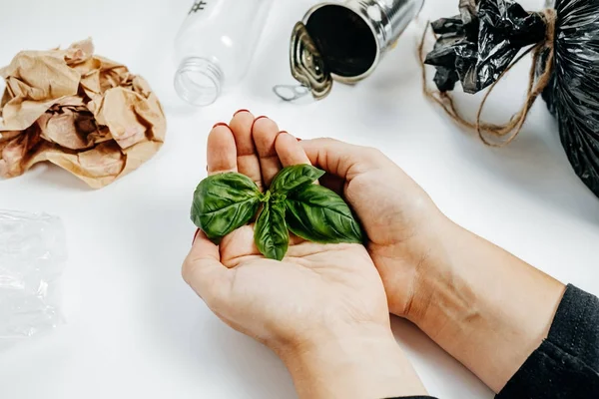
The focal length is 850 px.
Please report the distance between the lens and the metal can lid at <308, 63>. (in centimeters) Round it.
I'd estimate 72cm.
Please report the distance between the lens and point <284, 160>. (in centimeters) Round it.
I'd estimate 61cm.
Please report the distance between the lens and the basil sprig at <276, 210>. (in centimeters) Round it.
I'd estimate 59cm.
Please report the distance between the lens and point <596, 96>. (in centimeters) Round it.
I'd estimate 62cm.
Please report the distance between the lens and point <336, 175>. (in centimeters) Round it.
I'd estimate 62cm.
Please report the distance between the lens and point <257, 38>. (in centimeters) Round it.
I'd estimate 76cm.
